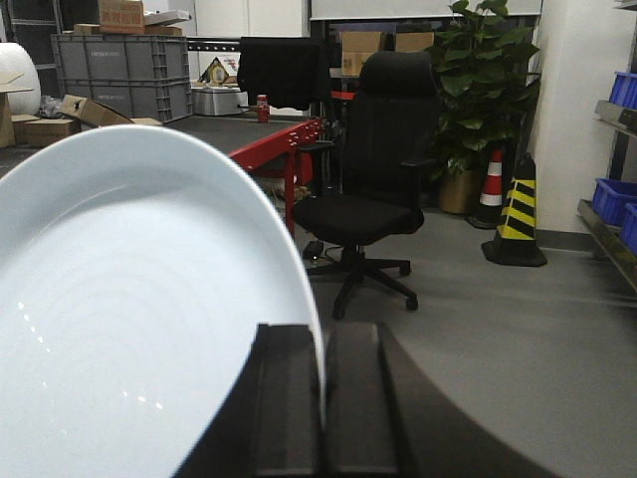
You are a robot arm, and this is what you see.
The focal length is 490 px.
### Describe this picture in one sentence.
A smooth white rounded object fills the lower left in front of a workshop-like room with a black office chair, a red-framed table, a leafy plant, cones and storage bins.

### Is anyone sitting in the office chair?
No, it's empty.

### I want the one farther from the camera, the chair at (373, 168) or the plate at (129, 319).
the chair

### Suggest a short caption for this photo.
Workshop seen past a white rounded object

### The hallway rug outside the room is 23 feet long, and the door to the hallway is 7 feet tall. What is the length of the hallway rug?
The hallway rug is 23 feet long.

